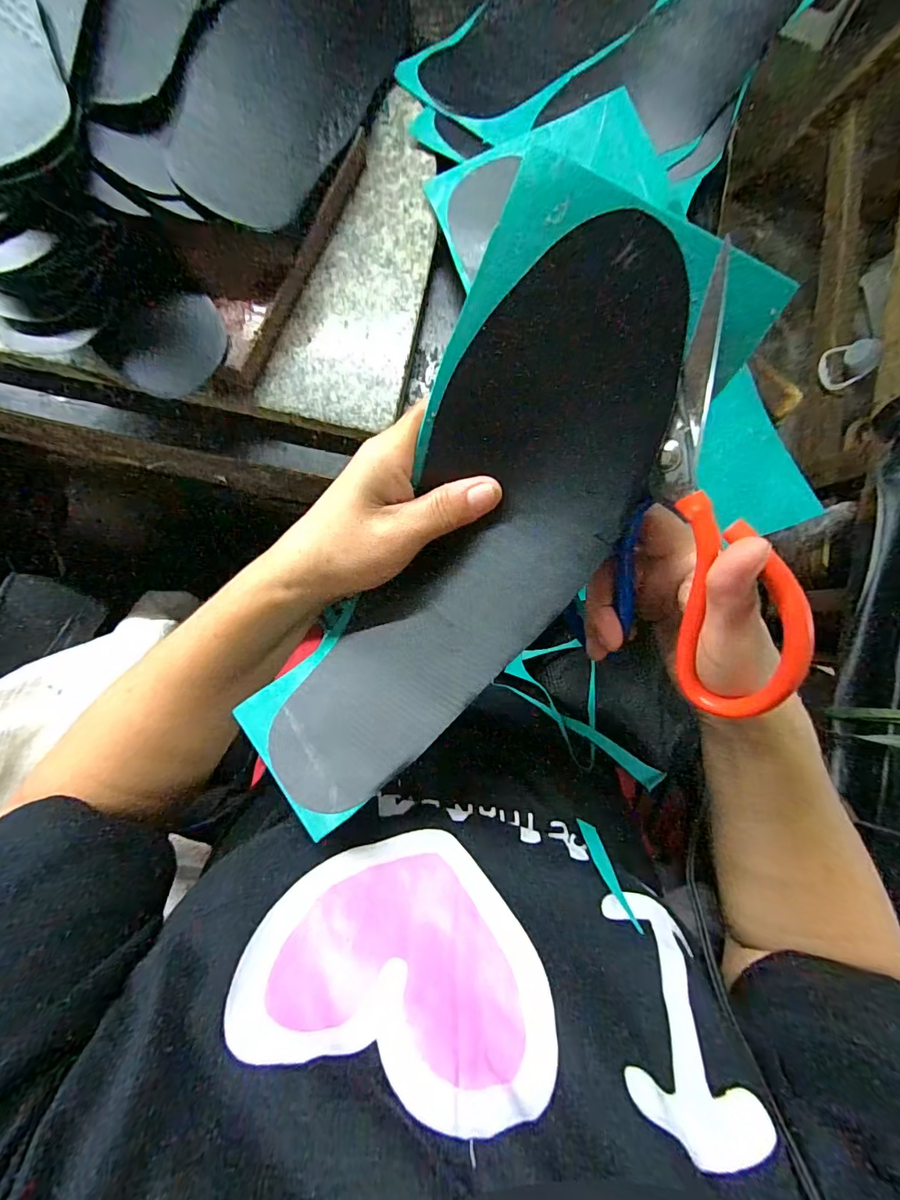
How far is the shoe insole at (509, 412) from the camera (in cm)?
20.9
